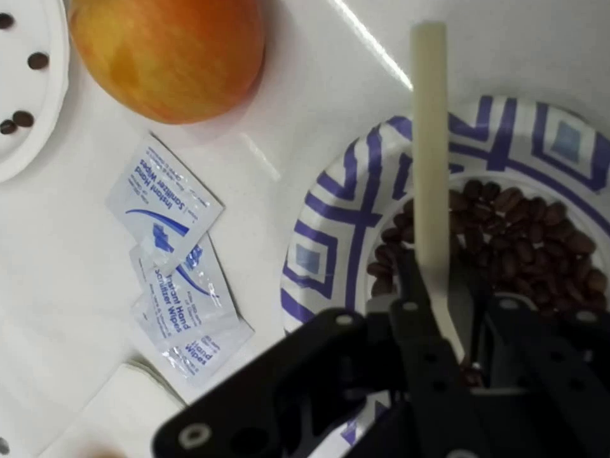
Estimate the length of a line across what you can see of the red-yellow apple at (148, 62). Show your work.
True size ~ 6.8 cm
Edge pixels: (84, 62), (261, 62)
Apparent size = 261 - 84 = 177 px
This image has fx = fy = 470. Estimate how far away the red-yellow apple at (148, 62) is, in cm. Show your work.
Distance from the camera = focal length * true size / apparent size = 470 * 6.8 / 177 = 18.1 cm
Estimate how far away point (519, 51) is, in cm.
18.5
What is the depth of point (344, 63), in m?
0.21
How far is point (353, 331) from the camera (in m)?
0.12
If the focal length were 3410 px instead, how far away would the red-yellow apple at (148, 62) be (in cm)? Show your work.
Distance from the camera = focal length * true size / apparent size = 3410 * 6.8 / 177 = 131.0 cm
